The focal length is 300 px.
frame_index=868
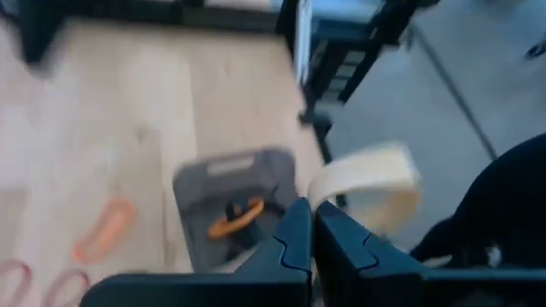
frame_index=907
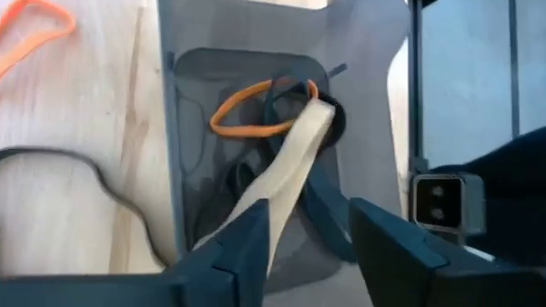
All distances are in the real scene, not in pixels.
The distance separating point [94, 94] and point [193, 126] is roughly 6.1 centimeters.
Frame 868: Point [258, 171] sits 36.4 centimeters from the camera.
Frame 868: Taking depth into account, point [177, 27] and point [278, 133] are 26.8 centimeters apart.
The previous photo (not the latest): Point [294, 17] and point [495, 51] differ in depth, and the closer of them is point [294, 17].
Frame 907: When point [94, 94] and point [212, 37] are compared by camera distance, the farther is point [212, 37].
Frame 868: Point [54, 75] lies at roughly 41.6 centimeters from the camera.
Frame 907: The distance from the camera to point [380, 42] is 18.5 centimeters.
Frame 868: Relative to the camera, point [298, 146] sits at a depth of 45.6 centimeters.
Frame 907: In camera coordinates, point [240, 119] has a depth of 20.9 centimeters.
